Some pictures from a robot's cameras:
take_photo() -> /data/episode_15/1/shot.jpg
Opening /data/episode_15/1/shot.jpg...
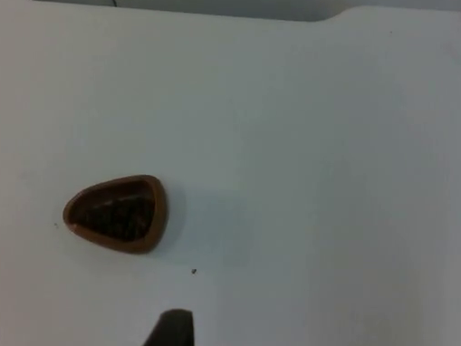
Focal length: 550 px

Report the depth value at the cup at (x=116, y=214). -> 510mm
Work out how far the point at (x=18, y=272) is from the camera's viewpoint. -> 495mm
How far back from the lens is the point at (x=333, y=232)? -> 489mm
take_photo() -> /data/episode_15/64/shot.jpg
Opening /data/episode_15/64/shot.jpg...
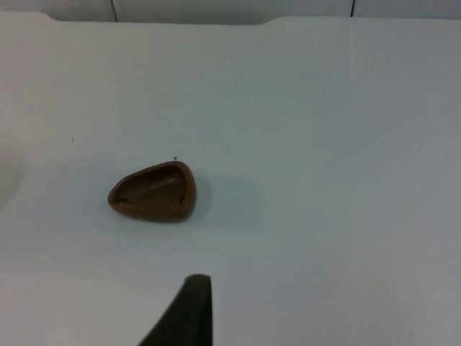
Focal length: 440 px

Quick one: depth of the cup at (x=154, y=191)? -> 495mm
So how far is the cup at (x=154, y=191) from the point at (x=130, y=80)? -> 221mm
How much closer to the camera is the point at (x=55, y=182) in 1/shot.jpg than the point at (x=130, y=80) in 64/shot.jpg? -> 98mm
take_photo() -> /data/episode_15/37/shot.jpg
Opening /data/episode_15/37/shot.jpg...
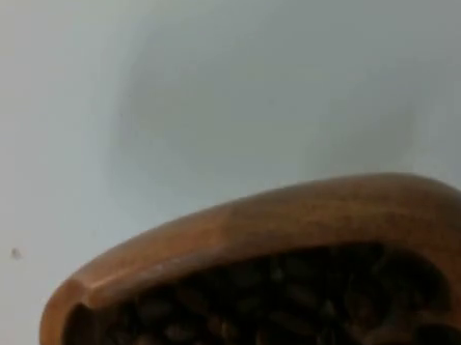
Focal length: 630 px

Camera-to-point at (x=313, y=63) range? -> 206mm
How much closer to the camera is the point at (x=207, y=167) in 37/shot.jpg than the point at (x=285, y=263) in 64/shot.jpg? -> 216mm
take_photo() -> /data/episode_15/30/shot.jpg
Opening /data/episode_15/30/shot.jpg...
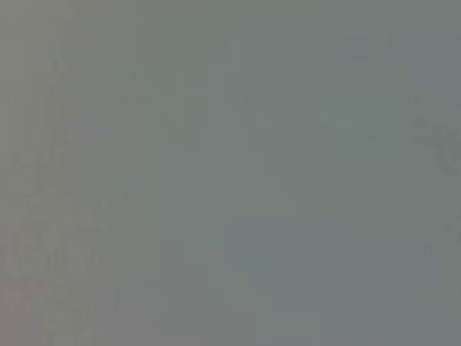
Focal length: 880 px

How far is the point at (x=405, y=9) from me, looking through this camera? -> 565mm
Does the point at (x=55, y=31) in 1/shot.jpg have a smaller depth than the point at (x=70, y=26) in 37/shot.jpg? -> no
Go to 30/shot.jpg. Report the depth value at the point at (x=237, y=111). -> 518mm
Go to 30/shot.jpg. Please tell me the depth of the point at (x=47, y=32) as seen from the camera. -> 551mm
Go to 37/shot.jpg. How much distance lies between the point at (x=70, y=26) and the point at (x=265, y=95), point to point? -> 67mm
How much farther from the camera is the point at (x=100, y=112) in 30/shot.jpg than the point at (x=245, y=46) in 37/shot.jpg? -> 310mm
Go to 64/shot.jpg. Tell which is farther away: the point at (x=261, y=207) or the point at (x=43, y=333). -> the point at (x=261, y=207)
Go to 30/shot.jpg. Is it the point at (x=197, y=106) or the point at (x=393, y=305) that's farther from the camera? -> the point at (x=197, y=106)
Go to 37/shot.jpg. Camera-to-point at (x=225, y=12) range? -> 206mm
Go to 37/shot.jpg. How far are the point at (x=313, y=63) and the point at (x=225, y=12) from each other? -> 33mm
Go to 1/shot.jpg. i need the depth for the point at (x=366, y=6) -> 618mm
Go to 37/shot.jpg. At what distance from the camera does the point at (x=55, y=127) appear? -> 214mm
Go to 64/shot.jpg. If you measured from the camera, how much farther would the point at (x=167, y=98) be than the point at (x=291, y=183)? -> 113mm
